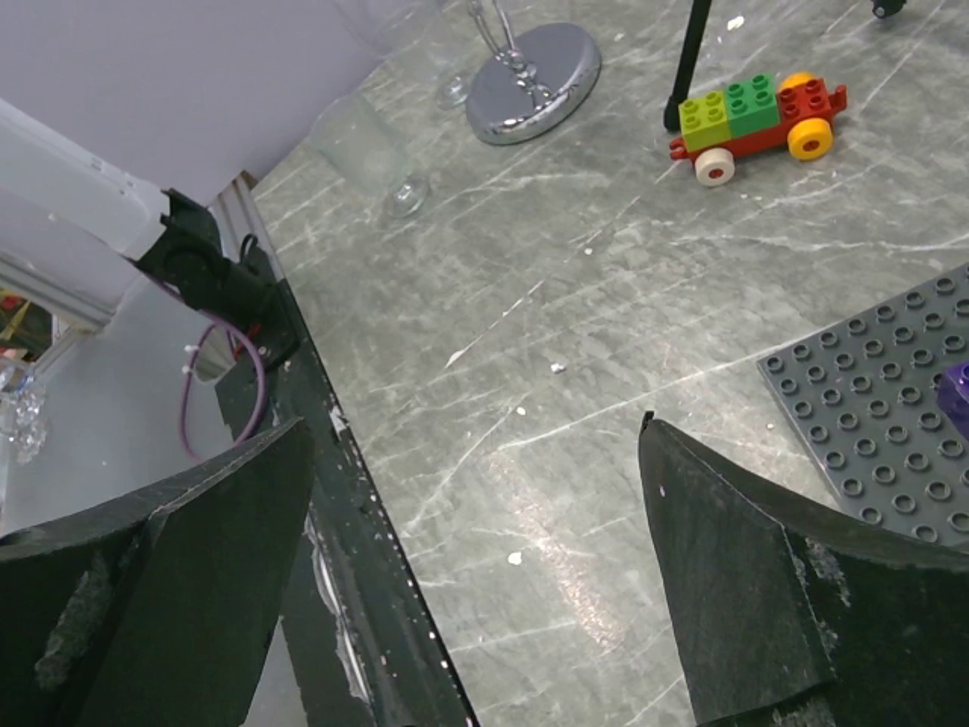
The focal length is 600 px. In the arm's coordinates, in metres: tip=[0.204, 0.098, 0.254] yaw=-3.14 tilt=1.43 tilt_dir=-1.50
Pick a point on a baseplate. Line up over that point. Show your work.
Baseplate: at (856, 386)
Going straight down, the gripper lands at: (695, 591)
Offset right in the image: about 0.107 m
Offset up in the image: about 0.095 m
Image right, in the arm's axes = (cos(yaw), sin(yaw)) = (cos(-3.14), sin(-3.14)) = (-1.000, -0.002)
Image up, in the arm's axes = (-sin(yaw), cos(yaw)) = (0.002, -1.000)
Move = offset right * image right + offset up * image up = 0.107 * (-1.000, -0.002) + 0.095 * (0.002, -1.000) = (-0.107, -0.095) m
Goal = tip + move = (0.204, 0.098) + (-0.107, -0.095) = (0.097, 0.003) m
Distance to move = sqrt((-0.107)^2 + (-0.095)^2) = 0.143 m
Lined up already (within 0.02 m)? 0.143 >= 0.02, so no
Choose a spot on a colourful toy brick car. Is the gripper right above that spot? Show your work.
Colourful toy brick car: at (735, 121)
Going straight down, the gripper lands at: (695, 591)
Offset right in the image: about 0.087 m
Offset up in the image: about 0.296 m
Image right, in the arm's axes = (cos(yaw), sin(yaw)) = (cos(-3.14), sin(-3.14)) = (-1.000, -0.002)
Image up, in the arm's axes = (-sin(yaw), cos(yaw)) = (0.002, -1.000)
Move = offset right * image right + offset up * image up = 0.087 * (-1.000, -0.002) + 0.296 * (0.002, -1.000) = (-0.086, -0.296) m
Goal = tip + move = (0.204, 0.098) + (-0.086, -0.296) = (0.118, -0.198) m
Distance to move = sqrt((-0.086)^2 + (-0.296)^2) = 0.308 m
Lined up (within 0.02 m)? 0.308 >= 0.02, so no
